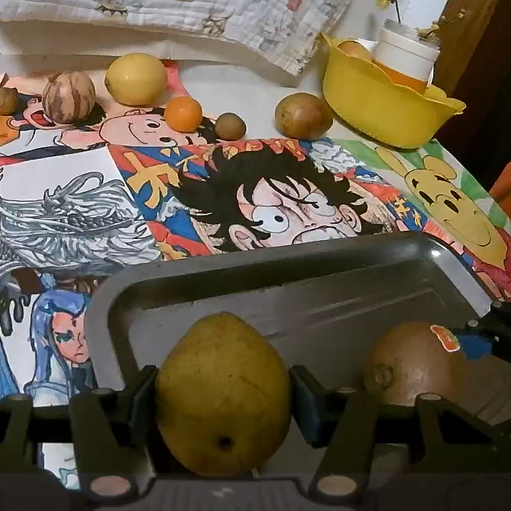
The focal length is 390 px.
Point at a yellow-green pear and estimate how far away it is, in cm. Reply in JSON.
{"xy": [225, 388], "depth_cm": 12.0}
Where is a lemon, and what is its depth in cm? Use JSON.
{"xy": [135, 79], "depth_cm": 32.2}
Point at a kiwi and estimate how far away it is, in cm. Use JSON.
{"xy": [412, 362], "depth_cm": 16.3}
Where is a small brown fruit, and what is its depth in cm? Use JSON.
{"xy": [3, 100], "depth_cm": 27.5}
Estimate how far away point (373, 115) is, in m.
0.424
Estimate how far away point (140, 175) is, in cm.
26.8
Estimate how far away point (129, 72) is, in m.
0.319
